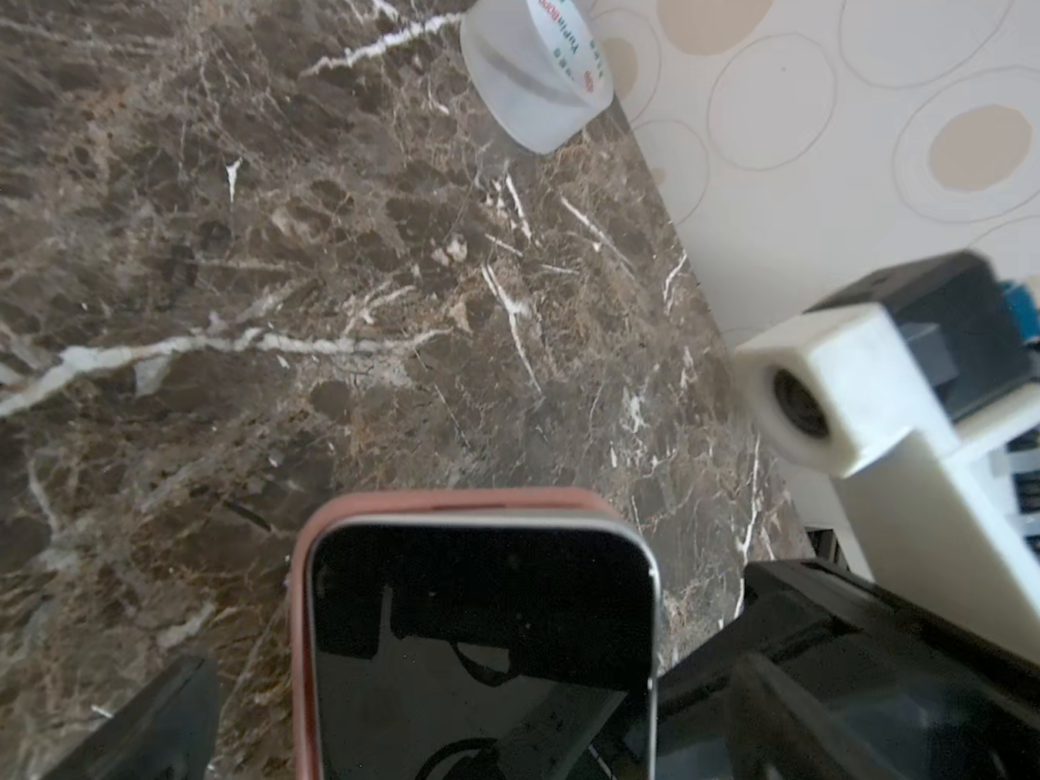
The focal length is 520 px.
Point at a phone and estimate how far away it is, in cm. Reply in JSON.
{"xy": [530, 580], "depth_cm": 9.9}
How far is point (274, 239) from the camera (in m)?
0.194
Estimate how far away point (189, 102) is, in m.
0.186
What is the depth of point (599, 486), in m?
0.292
